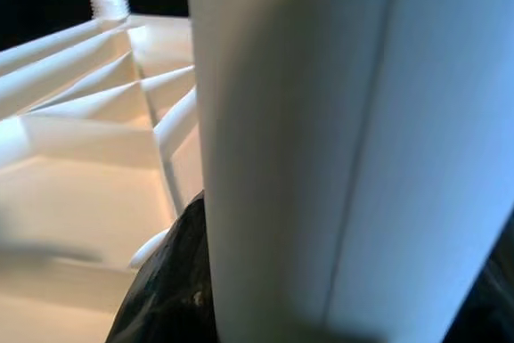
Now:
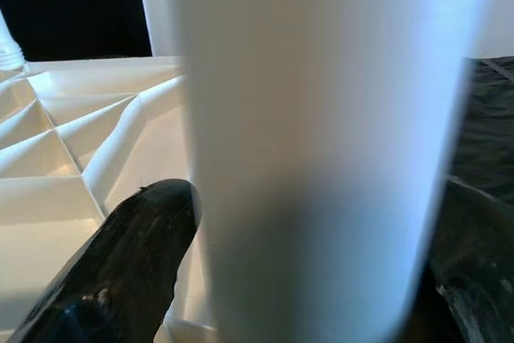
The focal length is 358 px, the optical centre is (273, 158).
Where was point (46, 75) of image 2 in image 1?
[144, 28]
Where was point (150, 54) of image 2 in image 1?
hidden
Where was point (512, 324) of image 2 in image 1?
on the gripper
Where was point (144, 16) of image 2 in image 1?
out of view
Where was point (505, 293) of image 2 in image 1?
on the gripper
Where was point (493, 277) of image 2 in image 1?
on the gripper
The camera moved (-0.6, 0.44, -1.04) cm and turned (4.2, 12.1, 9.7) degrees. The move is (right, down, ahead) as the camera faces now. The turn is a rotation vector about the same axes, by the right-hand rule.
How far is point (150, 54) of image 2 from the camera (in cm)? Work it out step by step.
In image 1: hidden, so can't triangulate
Depth ≈ 59.5 cm
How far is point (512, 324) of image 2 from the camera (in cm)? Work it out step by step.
In image 1: it moves with the camera, so can't triangulate
Depth ≈ 6.0 cm
